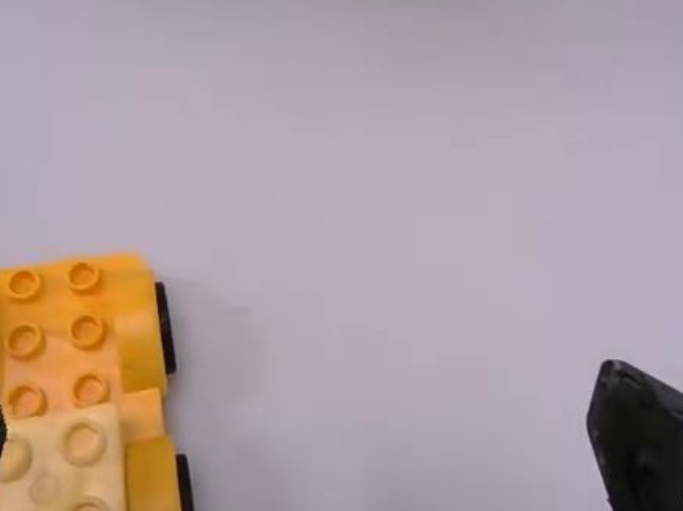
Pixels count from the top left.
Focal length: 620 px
In the gripper frame, how far must I translate up or down so I'm aligned with the paler yellow block at <66, 480>?
Down 1.8 inches

The paler yellow block at <66, 480>: how far in front of the fingers, along the direction the hand points?
Approx. 0.8 inches

Which direction and how far sideways to align the fingertips with the paler yellow block at <66, 480>?
Left 1.9 inches

